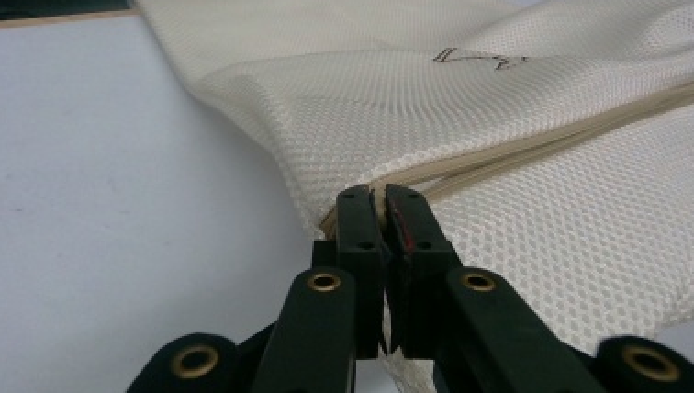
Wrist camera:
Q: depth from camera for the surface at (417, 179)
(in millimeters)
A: Looks like 165 mm.
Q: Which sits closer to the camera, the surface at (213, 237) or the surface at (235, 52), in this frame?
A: Should be the surface at (213, 237).
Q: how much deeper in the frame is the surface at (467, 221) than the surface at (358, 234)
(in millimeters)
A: 77 mm more distance.
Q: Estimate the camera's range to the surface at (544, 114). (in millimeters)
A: 202 mm or so.
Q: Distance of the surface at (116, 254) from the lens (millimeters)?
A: Its depth is about 209 mm.
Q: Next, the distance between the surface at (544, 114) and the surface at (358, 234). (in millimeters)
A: Roughly 158 mm in a straight line.
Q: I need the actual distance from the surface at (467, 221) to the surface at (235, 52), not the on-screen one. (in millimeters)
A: I'd say 238 mm.
